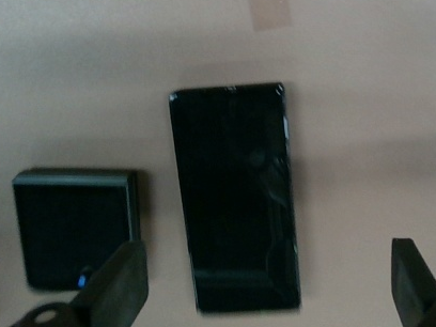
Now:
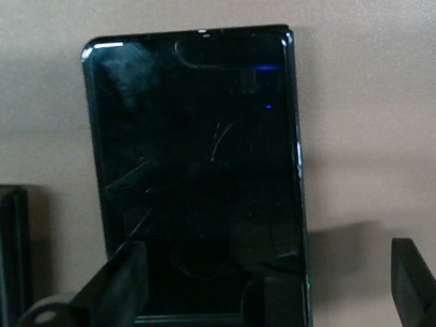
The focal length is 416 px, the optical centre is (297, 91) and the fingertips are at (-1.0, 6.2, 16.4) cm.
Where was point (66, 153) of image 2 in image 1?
[158, 151]
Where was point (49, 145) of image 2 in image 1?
[149, 148]
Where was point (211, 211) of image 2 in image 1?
[239, 185]
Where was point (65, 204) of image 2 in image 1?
[158, 181]
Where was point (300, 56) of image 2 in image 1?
[289, 98]
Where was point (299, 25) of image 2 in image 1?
[288, 80]
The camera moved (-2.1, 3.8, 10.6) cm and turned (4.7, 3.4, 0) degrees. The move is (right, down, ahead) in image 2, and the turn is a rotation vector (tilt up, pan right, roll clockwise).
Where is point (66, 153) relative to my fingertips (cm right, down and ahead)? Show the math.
Match in image 1: (158, 151)
Lens distortion: small
With the camera's turn undone = (158, 151) rotated by (-4.7, -3.4, 0) degrees = (128, 188)
Disparity in x = 128 - 66 = 62 px
Pixels from centre = 128 - 297 = -169 px
Depth = (focal length * move right - pixels from centre * move ahead) / disparity = (416 * (-2.1) - (-169) * 10.6) / 62 = (-873.6 - (-1791.4)) / 62 = 917.8 / 62 = 14.8 cm
Right of the camera = (x - centre x) * depth / focal length = (66 - 297) * 14.8 / 416 = -8.2 cm
Down from the camera = (y - centre y) * depth / focal length = (153 - 91) * 14.8 / 416 = 2.2 cm
From the fingertips = (right, down, depth) - fingertips = (-8.2, 2.2, 14.8) - (-1.0, 6.2, 16.4) = (-7.2, -4.0, -1.6) cm
If I closed now, would that point be between the fingertips? no
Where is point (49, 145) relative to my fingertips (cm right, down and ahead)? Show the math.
Match in image 1: (149, 148)
Lens distortion: small
With the camera's turn undone = (149, 148) rotated by (-4.7, -3.4, 0) degrees = (118, 185)
Disparity in x = 118 - 49 = 69 px
Pixels from centre = 118 - 297 = -179 px
Depth = (focal length * move right - pixels from centre * move ahead) / disparity = (416 * (-2.1) - (-179) * 10.6) / 69 = (-873.6 - (-1897.4)) / 69 = 1023.8 / 69 = 14.8 cm
Right of the camera = (x - centre x) * depth / focal length = (49 - 297) * 14.8 / 416 = -8.8 cm
Down from the camera = (y - centre y) * depth / focal length = (145 - 91) * 14.8 / 416 = 1.9 cm
From the fingertips = (right, down, depth) - fingertips = (-8.8, 1.9, 14.8) - (-1.0, 6.2, 16.4) = (-7.8, -4.3, -1.6) cm
If I closed now, would that point be between the fingertips? no
